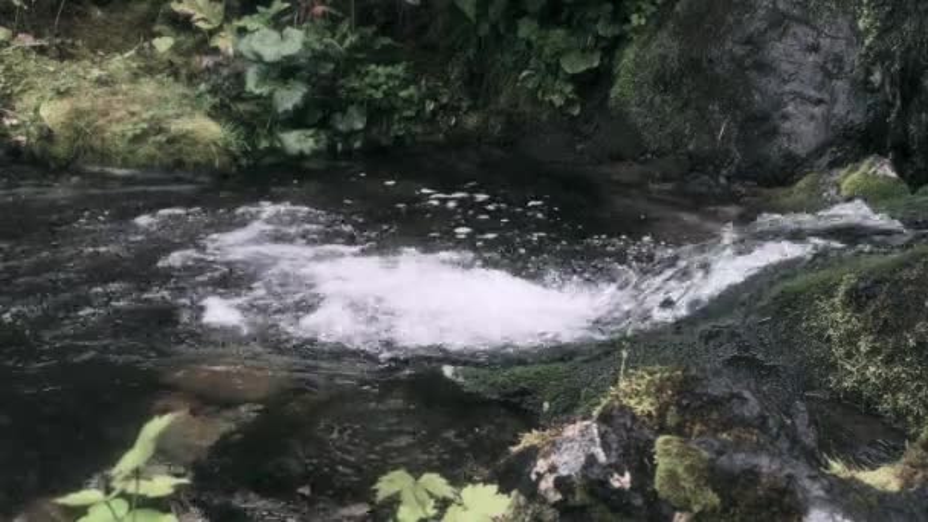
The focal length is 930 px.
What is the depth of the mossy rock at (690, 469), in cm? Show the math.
Opposite edges: (686, 439), (686, 511)
Actual size ≈ 17.5 cm
Size in pixels = 511 - 439 = 72 px
Depth = focal length · actual size / size in pixels = 930 · 17.5 / 72 = 226.0 cm
